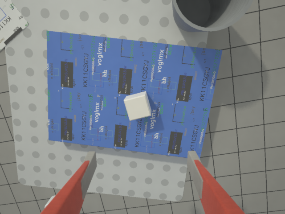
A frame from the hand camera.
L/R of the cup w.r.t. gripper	right
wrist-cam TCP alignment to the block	0.5 centimetres left; 1.2 centimetres up
